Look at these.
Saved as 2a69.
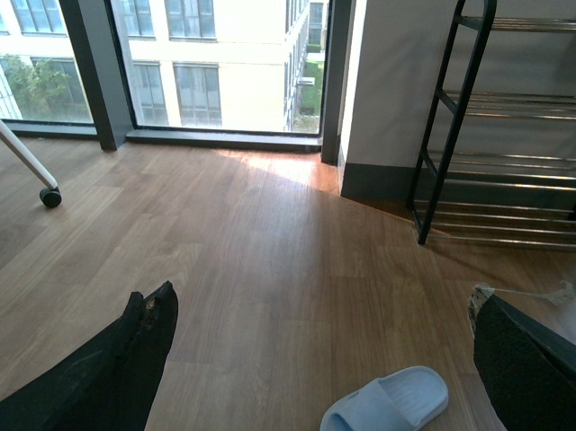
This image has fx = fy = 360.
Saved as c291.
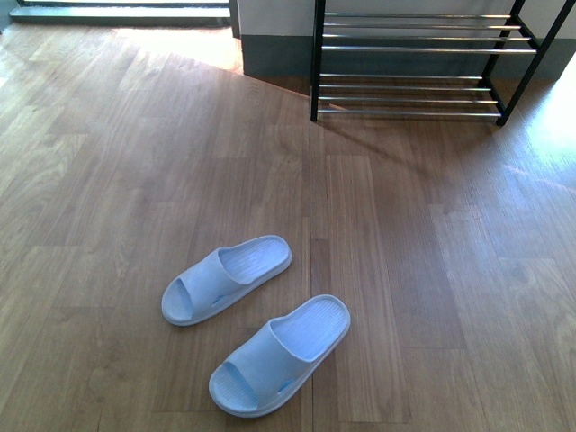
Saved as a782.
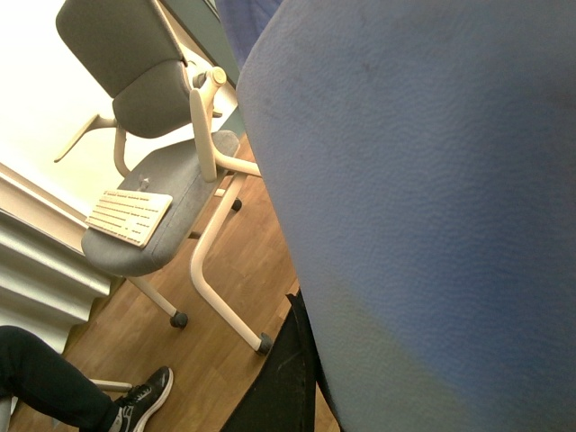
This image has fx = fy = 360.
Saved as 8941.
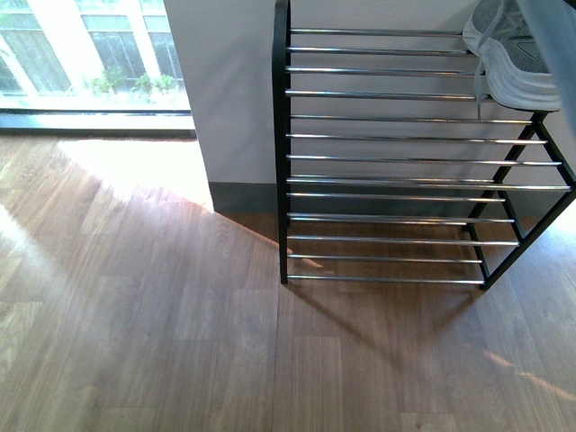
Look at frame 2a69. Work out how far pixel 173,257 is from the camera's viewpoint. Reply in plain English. I'd say 88.4 centimeters.
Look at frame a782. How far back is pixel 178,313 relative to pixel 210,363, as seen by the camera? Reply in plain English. The gap is 18.7 centimeters.
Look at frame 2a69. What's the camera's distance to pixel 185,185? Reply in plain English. Depth: 119.8 centimeters.
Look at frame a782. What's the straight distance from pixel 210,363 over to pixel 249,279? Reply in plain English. Just about 29.7 centimeters.
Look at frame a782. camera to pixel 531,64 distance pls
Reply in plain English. That's 7.0 centimeters.
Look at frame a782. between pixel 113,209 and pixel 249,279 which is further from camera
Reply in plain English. Pixel 249,279 is more distant.
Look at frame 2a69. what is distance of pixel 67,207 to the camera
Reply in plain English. It's 107.2 centimeters away.
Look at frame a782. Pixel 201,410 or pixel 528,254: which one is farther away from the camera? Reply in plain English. The farther one is pixel 201,410.
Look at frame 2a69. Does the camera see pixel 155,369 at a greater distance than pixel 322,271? no
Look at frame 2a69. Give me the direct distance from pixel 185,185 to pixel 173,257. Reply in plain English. It comes to 38.1 centimeters.
